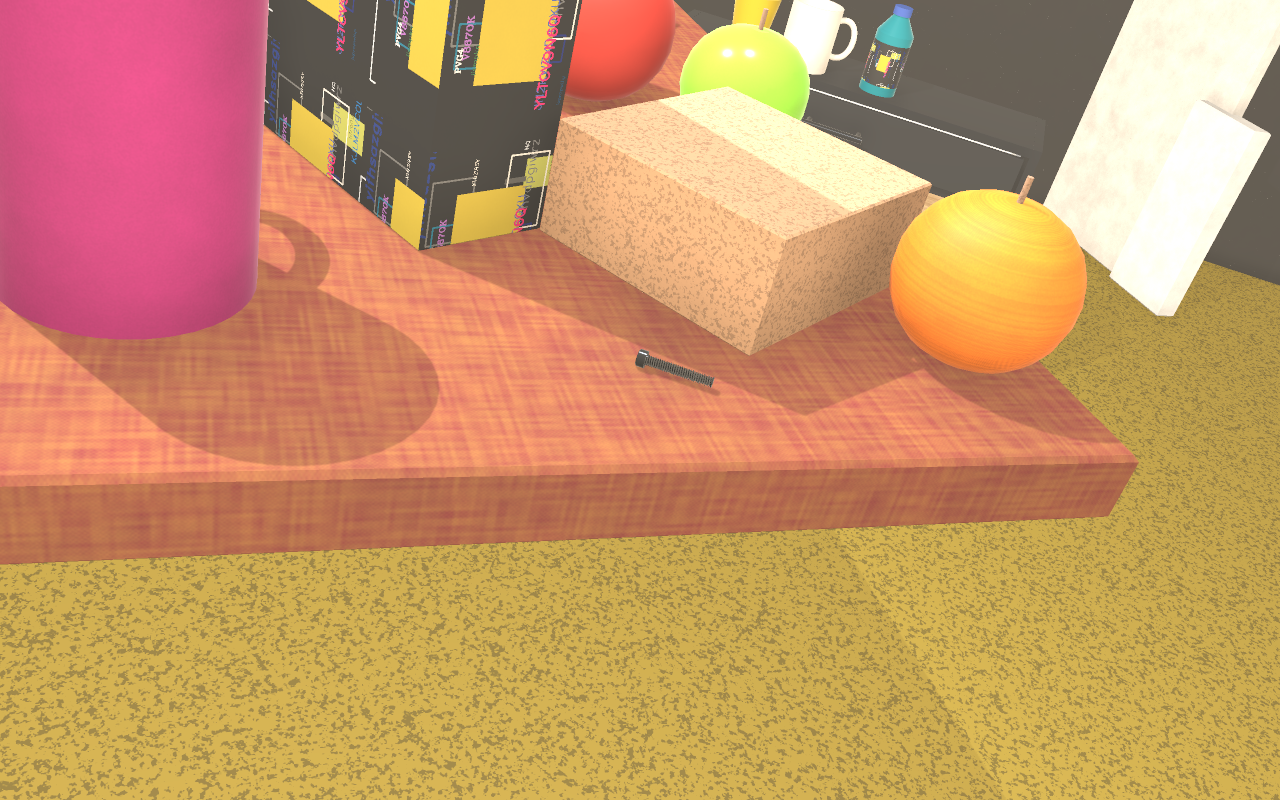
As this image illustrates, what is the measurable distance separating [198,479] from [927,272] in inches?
10.12

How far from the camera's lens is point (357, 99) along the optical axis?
436 mm

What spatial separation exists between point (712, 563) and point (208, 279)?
1404 mm

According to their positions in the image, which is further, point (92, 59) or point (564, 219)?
point (564, 219)

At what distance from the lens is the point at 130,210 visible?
324 mm

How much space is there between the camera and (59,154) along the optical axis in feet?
1.024

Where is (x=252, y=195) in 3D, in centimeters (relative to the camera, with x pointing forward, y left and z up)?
(35.7, 12.0, 6.3)

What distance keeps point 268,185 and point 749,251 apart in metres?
0.191

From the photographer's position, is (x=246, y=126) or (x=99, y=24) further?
(x=246, y=126)

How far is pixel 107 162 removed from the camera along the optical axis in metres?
0.315

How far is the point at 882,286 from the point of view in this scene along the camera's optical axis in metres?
0.489

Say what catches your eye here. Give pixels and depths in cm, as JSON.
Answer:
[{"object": "bolt", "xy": [671, 368], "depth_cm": 39.5}]

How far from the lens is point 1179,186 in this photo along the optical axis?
2.790 m

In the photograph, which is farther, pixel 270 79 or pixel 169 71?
pixel 270 79

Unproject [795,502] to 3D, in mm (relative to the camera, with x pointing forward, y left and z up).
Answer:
(380, -51, -34)

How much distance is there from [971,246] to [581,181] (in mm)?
148

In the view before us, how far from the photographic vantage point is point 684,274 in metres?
0.427

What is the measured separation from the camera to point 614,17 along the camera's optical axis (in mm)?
558
